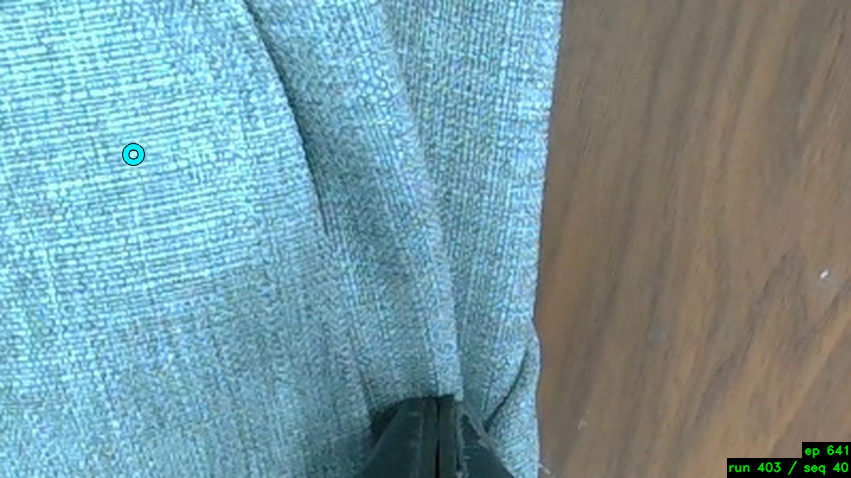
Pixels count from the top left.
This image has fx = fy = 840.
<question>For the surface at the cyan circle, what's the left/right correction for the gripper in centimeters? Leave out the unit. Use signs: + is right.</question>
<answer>-4.1</answer>
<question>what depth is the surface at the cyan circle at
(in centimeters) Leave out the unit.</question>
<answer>11.4</answer>
